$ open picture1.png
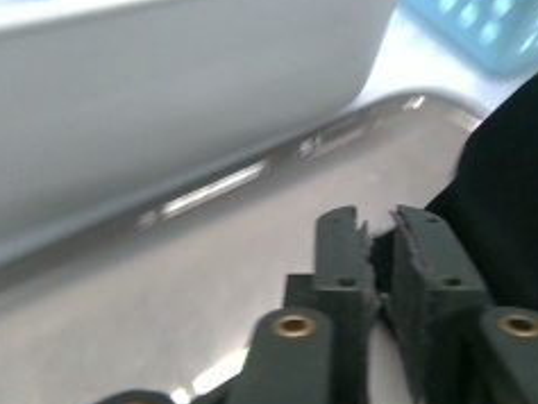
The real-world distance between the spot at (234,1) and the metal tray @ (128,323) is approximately 9.8 centimetres.
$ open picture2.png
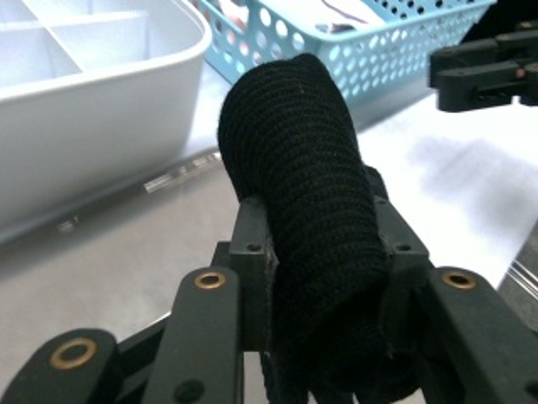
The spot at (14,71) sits 19.5 centimetres from the camera.
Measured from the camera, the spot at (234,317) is 6.0 centimetres away.
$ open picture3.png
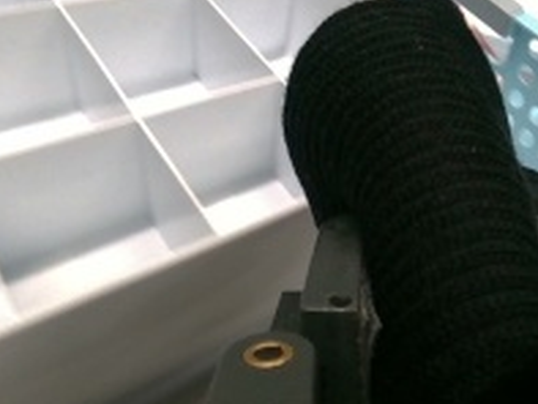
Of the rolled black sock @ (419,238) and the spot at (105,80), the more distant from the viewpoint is the spot at (105,80).
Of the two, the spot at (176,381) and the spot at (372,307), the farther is the spot at (176,381).
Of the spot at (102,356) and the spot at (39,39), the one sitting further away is the spot at (39,39).
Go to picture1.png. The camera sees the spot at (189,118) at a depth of 16.6 centimetres.
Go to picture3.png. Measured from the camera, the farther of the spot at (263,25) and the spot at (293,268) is the spot at (263,25).
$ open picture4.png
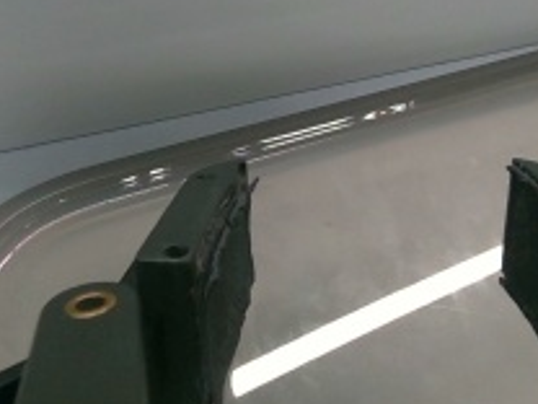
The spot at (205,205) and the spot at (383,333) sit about 7.0 centimetres from each other.
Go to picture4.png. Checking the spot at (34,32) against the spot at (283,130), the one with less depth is the spot at (34,32).
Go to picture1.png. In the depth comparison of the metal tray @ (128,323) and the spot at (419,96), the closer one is the metal tray @ (128,323).
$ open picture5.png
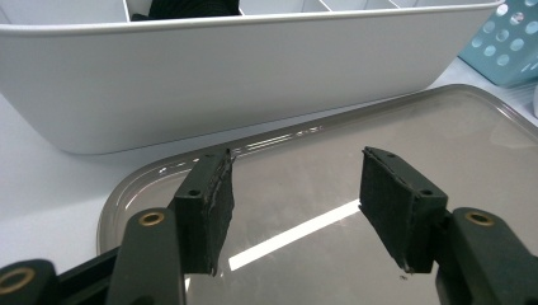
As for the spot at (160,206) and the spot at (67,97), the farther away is the spot at (160,206).
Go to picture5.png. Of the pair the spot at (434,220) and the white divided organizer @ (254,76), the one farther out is the white divided organizer @ (254,76).
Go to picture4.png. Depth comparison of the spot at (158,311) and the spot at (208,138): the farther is the spot at (208,138).
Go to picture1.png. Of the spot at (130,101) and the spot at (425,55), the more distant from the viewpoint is the spot at (425,55).
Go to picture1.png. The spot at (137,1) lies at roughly 12.3 centimetres from the camera.
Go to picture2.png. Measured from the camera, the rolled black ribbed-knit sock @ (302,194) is 8.5 centimetres away.
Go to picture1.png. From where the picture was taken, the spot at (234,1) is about 13.8 centimetres away.
